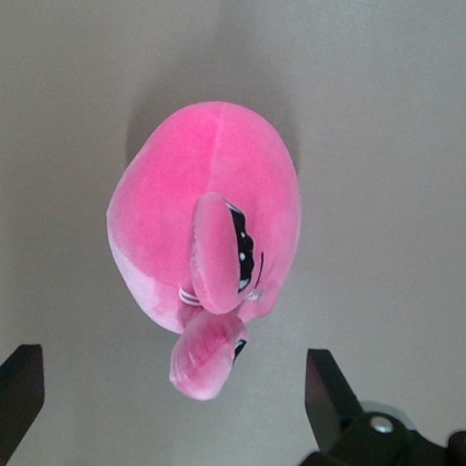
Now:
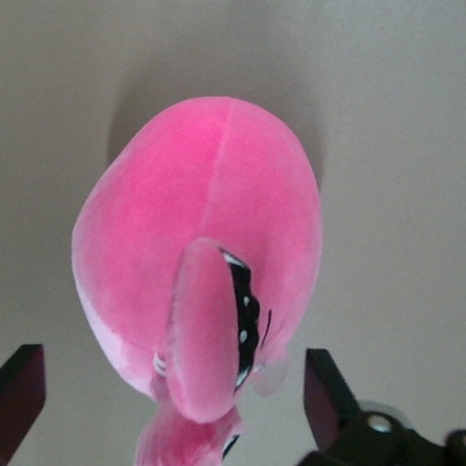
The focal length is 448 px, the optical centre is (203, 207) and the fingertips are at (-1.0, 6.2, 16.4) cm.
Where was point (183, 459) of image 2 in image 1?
[206, 348]
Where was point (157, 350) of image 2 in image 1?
[181, 284]
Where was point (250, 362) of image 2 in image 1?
[249, 277]
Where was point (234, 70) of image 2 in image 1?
[222, 82]
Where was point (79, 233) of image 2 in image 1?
[114, 210]
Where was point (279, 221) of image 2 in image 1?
[264, 186]
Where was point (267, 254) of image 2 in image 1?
[257, 210]
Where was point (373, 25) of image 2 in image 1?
[327, 40]
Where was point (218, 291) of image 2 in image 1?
[223, 221]
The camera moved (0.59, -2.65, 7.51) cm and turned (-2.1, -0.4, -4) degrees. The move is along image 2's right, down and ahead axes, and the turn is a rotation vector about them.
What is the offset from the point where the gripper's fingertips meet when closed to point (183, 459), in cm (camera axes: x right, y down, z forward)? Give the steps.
Match in image 1: (206, 348)
Lens distortion: small
With the camera's turn undone = (206, 348) rotated by (2.1, 0.4, 4) degrees = (200, 330)
Shift in y = 330 - 459 = -129 px
Pixels from centre = 330 - 207 = 123 px
Depth = (focal length * move down - pixels from centre * move ahead) / shift = (448 * (-2.65) - 123 * 7.51) / (-129) = (-1187.2 - 923.73) / (-129) = -2110.93 / (-129) = 16.4 cm
Right of the camera = (x - centre x) * depth / focal length = (183 - 203) * 16.4 / 448 = -0.7 cm
Down from the camera = (y - centre y) * depth / focal length = (459 - 207) * 16.4 / 448 = 9.2 cm
Offset = (right, down, depth) - fingertips = (-0.7, 9.2, 16.4) - (-1.0, 6.2, 16.4) = (0.3, 3.0, 0.0) cm
If I closed now, would that point be between the fingertips? no
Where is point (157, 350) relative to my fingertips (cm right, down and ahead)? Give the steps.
Match in image 1: (181, 284)
Lens distortion: small
With the camera's turn undone = (181, 284) rotated by (2.1, 0.4, 4) degrees = (180, 266)
Shift in y = 266 - 350 = -84 px
Pixels from centre = 266 - 207 = 59 px
Depth = (focal length * move down - pixels from centre * move ahead) / shift = (448 * (-2.65) - 59 * 7.51) / (-84) = (-1187.2 - 443.09) / (-84) = -1630.29 / (-84) = 19.4 cm
Right of the camera = (x - centre x) * depth / focal length = (157 - 203) * 19.4 / 448 = -2.0 cm
Down from the camera = (y - centre y) * depth / focal length = (350 - 207) * 19.4 / 448 = 6.2 cm
Offset = (right, down, depth) - fingertips = (-2.0, 6.2, 19.4) - (-1.0, 6.2, 16.4) = (-1.0, 0.0, 3.0) cm
If I closed now, would that point be between the fingertips? no
